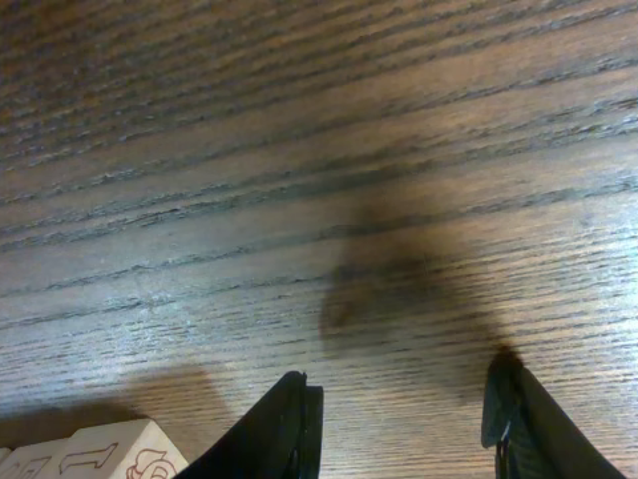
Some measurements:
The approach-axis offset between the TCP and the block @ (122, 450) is 8mm.
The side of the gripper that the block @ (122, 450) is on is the left.
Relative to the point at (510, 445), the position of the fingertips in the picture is higher.
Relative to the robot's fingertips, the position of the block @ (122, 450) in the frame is lower.
